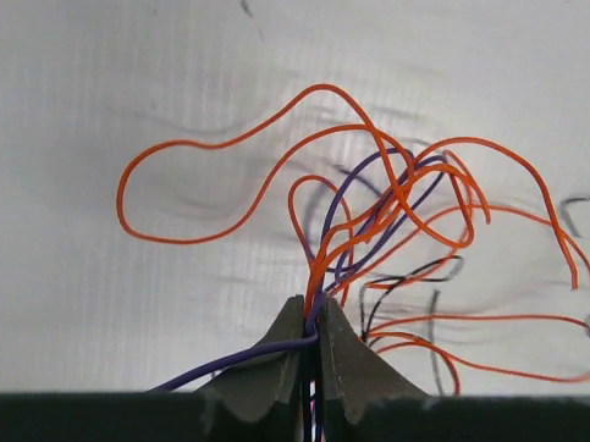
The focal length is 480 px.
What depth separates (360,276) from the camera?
222 millimetres

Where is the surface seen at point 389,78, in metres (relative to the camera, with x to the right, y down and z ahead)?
(0.037, -0.058, 0.200)

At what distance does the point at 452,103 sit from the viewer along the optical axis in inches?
8.15

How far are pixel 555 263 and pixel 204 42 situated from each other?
196 millimetres

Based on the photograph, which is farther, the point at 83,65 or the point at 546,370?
the point at 546,370

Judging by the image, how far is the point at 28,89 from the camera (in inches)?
7.08

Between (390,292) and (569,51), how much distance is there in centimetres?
13.3

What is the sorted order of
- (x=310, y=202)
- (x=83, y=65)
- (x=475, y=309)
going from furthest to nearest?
(x=475, y=309) > (x=310, y=202) > (x=83, y=65)

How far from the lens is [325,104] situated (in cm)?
19.9

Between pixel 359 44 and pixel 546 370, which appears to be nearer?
pixel 359 44

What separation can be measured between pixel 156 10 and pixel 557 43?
165mm

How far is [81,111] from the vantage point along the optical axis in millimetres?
185

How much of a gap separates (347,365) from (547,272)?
192mm

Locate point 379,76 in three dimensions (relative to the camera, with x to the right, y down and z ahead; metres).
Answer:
(0.033, -0.059, 0.199)

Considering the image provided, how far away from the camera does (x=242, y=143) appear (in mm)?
197

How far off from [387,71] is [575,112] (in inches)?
3.68

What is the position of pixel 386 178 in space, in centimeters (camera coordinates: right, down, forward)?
(3.8, -1.8, 21.1)

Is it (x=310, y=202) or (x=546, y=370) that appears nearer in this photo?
(x=310, y=202)

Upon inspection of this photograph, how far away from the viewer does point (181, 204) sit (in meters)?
0.200

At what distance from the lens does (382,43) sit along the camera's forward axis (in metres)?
0.196

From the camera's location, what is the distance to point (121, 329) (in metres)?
0.211

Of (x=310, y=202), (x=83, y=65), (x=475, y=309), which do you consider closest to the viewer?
(x=83, y=65)

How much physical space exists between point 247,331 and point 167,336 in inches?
1.40
